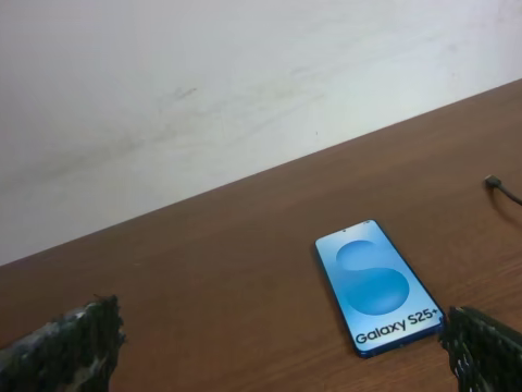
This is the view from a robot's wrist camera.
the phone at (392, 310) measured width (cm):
7.5
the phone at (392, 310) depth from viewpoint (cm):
29.6
